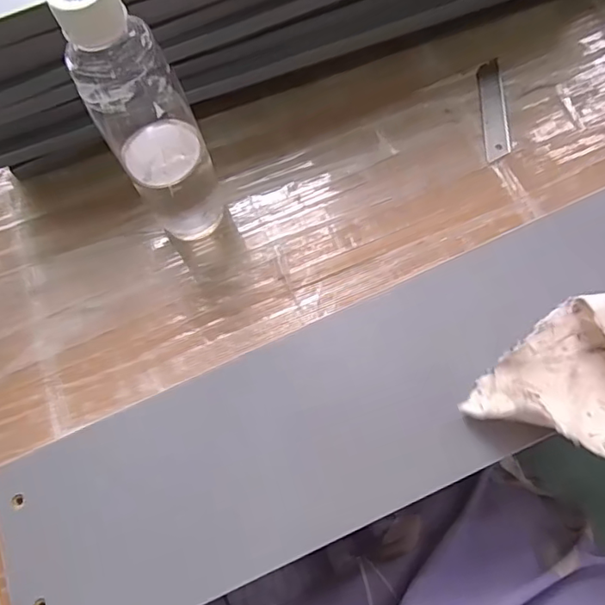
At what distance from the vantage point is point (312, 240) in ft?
1.345

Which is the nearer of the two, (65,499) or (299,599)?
(65,499)

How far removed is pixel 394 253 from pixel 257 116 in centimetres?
17.4

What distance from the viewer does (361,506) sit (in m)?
0.385

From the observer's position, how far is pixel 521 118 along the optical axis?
435mm

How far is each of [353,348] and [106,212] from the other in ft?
0.744

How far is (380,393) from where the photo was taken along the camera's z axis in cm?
40.4

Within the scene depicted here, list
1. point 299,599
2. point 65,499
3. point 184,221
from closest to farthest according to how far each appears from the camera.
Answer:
point 65,499 < point 299,599 < point 184,221

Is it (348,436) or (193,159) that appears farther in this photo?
(348,436)

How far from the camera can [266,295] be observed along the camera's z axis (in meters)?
0.397

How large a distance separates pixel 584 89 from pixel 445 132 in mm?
117

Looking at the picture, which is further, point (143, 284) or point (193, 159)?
point (143, 284)

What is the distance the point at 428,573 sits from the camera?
14.61 inches

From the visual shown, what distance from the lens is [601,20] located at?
0.473 m

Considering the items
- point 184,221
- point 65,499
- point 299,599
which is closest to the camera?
point 65,499

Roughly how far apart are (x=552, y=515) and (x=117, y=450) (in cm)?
32.1

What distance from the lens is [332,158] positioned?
0.437 m

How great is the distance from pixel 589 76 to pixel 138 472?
0.460m

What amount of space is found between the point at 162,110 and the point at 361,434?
10.05 inches

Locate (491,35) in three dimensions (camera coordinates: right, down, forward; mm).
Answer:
(163, -230, 473)

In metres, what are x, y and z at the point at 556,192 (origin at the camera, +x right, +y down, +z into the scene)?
(0.187, -0.081, 0.405)

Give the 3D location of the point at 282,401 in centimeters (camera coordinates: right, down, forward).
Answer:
(-1.4, 7.1, 39.2)

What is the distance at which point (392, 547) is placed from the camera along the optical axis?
15.47 inches
